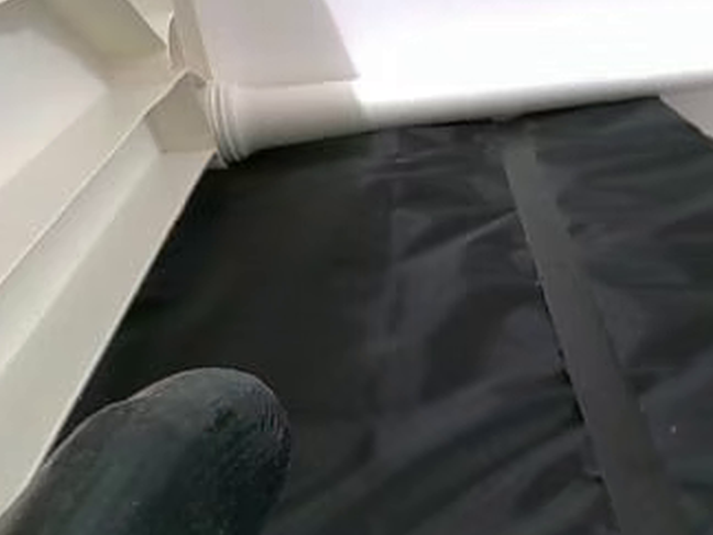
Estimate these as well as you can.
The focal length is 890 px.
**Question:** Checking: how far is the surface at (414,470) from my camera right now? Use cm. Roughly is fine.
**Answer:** 27 centimeters

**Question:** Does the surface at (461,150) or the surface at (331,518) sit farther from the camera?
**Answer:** the surface at (461,150)

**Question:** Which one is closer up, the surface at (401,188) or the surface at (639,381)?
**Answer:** the surface at (639,381)

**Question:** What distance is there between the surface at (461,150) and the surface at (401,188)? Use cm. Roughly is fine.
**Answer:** 6 centimeters

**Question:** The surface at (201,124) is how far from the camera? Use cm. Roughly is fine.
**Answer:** 52 centimeters

